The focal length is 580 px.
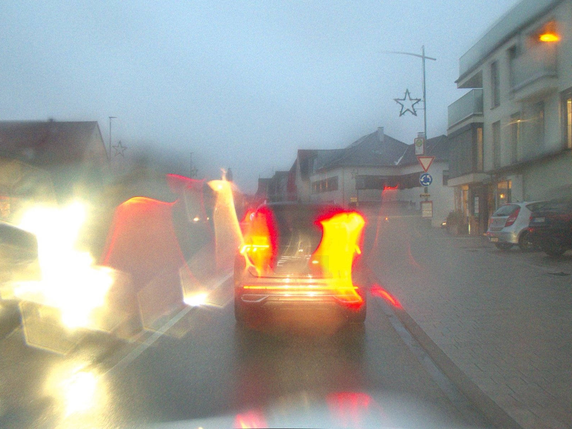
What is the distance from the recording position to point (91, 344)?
6596 mm

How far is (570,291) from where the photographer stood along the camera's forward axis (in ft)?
31.7

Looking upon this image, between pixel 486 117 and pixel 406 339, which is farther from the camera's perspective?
pixel 486 117

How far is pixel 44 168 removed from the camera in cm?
6843

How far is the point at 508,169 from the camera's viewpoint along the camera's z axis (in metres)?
25.2

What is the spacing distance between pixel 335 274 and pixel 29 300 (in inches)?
165

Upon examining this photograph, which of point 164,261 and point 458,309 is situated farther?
point 164,261

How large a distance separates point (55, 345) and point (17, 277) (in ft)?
5.44

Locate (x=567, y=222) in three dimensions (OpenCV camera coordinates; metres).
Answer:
(6.72, 0.18, 13.88)

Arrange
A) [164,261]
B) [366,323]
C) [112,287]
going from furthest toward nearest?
1. [164,261]
2. [112,287]
3. [366,323]

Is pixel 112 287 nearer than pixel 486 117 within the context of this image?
Yes

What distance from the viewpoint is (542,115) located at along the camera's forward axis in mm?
26296

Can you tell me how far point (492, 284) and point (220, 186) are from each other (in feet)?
65.5

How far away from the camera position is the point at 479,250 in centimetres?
1872

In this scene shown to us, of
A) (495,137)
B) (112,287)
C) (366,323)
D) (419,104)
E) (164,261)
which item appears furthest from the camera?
(495,137)

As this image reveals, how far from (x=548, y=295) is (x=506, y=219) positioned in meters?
8.34

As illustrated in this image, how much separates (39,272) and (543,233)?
465 inches

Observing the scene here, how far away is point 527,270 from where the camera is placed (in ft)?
41.7

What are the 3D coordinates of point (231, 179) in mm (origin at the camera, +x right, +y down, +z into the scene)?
(-2798, -1716, 29325)

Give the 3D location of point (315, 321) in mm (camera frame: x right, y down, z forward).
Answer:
(371, 1270, 7229)

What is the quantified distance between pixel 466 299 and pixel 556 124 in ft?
57.9

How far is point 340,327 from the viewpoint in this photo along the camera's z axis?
23.8 feet

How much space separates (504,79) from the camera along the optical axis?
2975 cm
